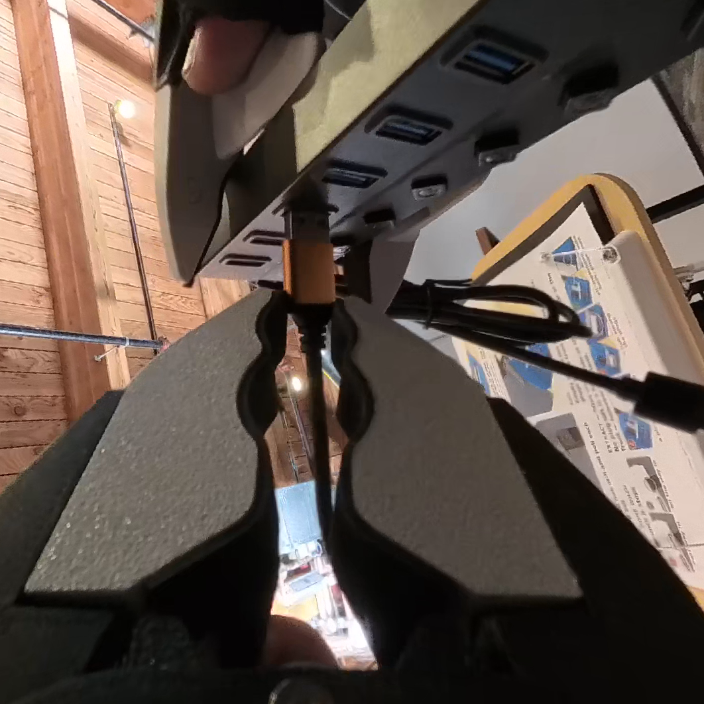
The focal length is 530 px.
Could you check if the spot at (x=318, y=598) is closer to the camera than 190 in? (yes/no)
yes
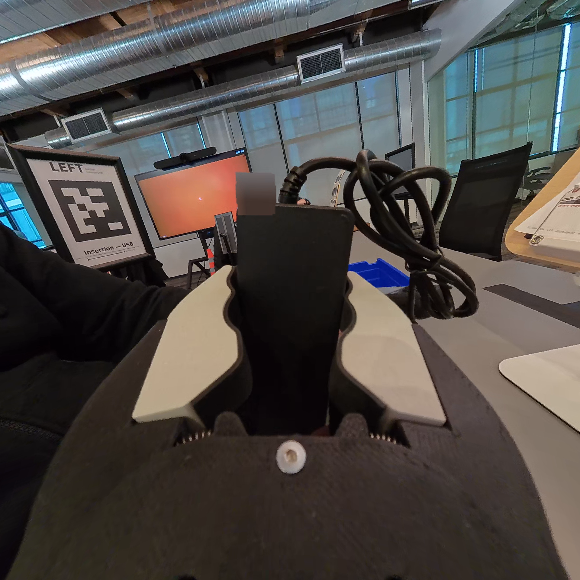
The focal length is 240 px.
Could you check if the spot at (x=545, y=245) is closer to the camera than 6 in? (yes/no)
no
